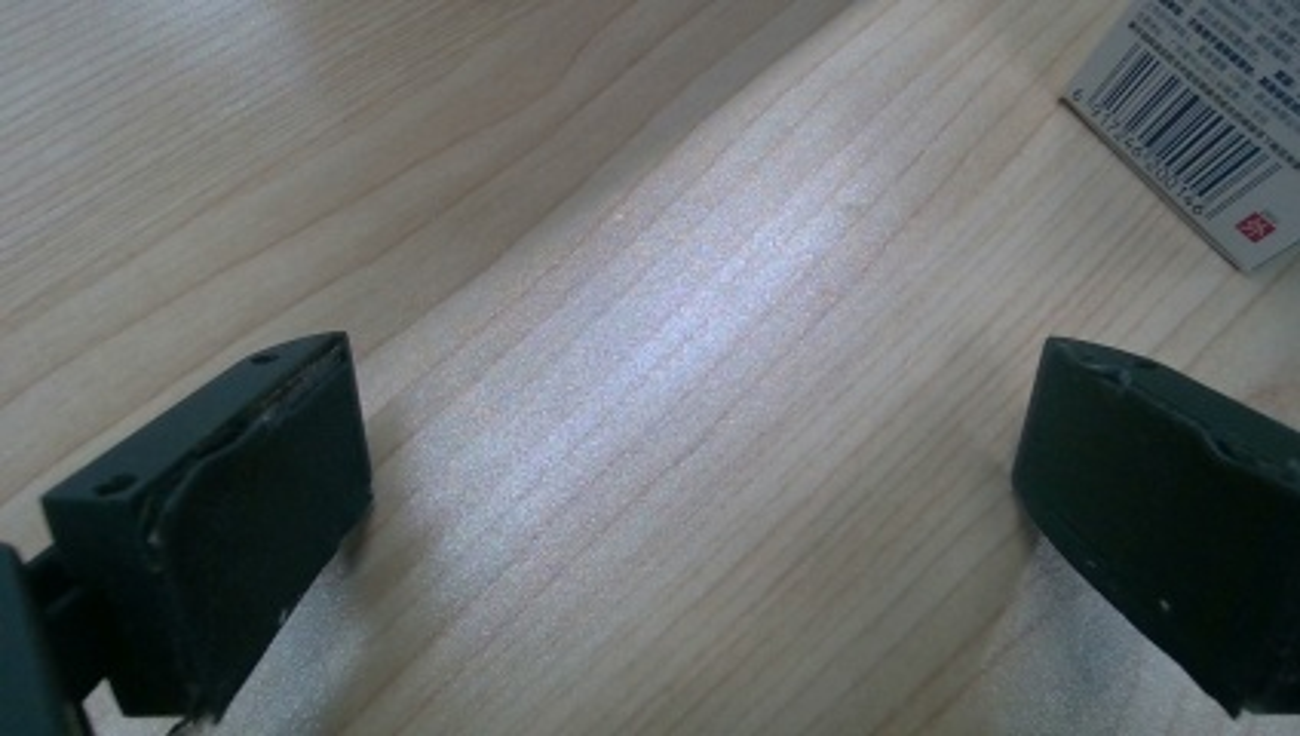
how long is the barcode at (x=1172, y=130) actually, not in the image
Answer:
3 cm or so.
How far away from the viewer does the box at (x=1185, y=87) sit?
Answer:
11 cm from the camera.
